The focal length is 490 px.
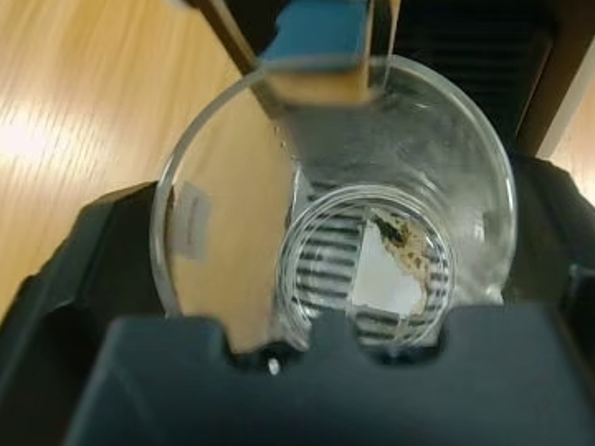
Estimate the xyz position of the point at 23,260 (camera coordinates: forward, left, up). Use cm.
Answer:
(24.3, 13.0, -1.8)

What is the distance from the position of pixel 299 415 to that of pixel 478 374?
19mm

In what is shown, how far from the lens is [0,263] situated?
246 mm

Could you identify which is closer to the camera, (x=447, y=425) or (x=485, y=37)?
(x=447, y=425)

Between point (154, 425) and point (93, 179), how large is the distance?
0.219m

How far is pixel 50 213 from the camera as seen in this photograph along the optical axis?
248 mm

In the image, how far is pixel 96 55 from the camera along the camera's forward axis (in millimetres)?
272

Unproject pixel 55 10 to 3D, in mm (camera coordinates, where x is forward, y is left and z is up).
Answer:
(291, 140, 123)

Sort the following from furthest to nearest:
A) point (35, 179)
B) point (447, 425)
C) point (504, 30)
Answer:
point (35, 179) → point (504, 30) → point (447, 425)

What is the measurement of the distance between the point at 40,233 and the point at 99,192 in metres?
0.035

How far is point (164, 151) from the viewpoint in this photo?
0.243m

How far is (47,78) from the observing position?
0.276m

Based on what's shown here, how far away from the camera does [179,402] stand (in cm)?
5.2

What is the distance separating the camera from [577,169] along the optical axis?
0.190 m

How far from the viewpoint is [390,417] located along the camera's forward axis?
48 mm

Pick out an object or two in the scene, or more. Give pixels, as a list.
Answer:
- clear glass cup (336,217)

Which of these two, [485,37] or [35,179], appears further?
[35,179]
